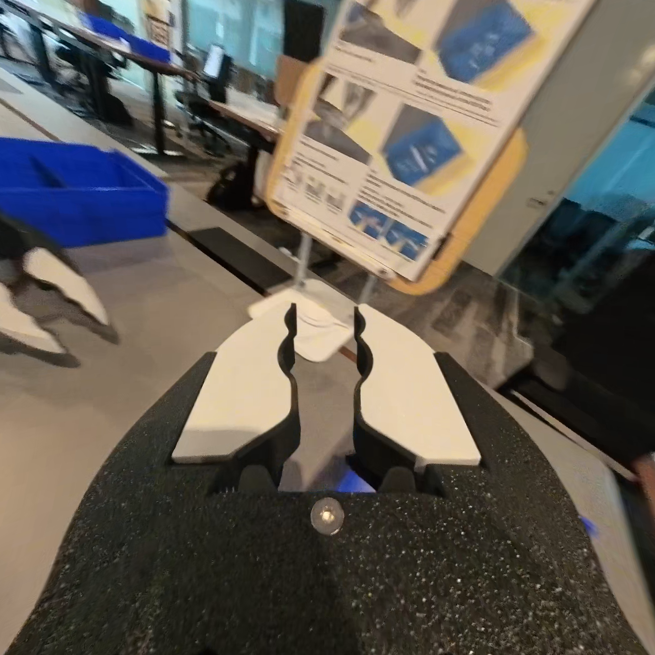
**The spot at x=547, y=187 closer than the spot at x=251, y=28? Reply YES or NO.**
YES

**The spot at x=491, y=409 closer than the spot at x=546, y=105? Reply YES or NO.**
YES

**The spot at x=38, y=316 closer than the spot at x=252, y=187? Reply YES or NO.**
YES

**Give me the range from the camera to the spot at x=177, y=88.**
~4.67 m

